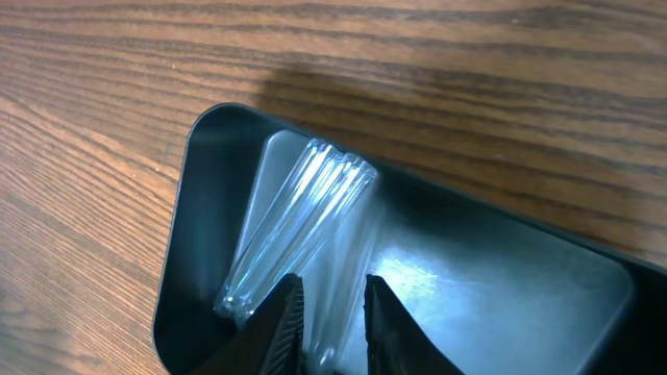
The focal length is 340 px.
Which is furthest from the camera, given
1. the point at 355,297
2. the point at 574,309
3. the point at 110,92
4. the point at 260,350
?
the point at 110,92

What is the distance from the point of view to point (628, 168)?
125 mm

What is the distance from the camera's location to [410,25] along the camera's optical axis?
142 millimetres

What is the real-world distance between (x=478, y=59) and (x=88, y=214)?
9.94 inches

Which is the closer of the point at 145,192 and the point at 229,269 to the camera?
the point at 229,269

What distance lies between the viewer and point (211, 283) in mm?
177

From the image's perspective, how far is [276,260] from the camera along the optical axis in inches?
6.89

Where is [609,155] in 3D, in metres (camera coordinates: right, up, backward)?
(0.103, 0.013, -0.126)

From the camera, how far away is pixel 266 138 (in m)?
0.166

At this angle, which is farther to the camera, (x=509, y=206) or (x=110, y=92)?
(x=110, y=92)

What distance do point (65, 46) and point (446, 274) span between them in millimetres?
260

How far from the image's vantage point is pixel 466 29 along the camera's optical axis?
136 mm

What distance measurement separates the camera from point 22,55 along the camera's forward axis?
0.743 ft

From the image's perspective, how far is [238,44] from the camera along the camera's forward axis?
0.561 feet

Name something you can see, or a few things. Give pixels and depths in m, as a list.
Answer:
- test tube [344,261]: 0.164 m
- tray [182,261]: 0.157 m

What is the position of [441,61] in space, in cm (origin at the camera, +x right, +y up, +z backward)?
(4.5, 5.3, -14.0)

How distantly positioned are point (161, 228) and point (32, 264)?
140mm

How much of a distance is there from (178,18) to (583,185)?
8.12 inches
